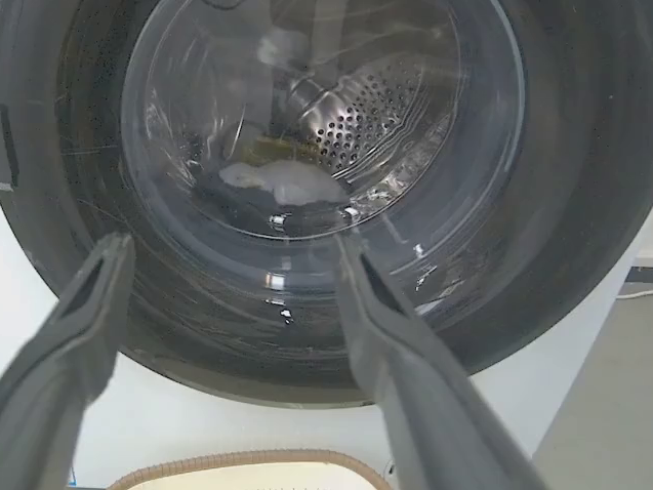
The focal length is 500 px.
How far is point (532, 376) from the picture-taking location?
55.4 centimetres

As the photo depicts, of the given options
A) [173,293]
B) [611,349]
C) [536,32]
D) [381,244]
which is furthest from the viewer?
[611,349]

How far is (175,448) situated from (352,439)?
0.639 feet

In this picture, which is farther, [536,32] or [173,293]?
[173,293]

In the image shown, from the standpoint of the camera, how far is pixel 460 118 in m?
0.439

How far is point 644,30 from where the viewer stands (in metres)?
0.339

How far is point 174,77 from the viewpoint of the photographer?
0.378 m

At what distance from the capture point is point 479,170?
1.463ft

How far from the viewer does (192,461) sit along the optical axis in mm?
489

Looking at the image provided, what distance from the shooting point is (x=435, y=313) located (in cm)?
43.8

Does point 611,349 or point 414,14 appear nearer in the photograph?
point 414,14

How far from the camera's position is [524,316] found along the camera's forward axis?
1.449 feet

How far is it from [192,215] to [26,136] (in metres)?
0.160

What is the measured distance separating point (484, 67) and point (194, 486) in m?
0.469

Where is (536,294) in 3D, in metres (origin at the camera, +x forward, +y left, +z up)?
(0.433, -0.164, -0.039)

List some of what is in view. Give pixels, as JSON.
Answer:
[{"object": "door", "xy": [323, 96]}]

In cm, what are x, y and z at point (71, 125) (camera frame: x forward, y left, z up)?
(34.0, 18.6, 8.7)

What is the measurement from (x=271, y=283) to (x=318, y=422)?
7.10 inches
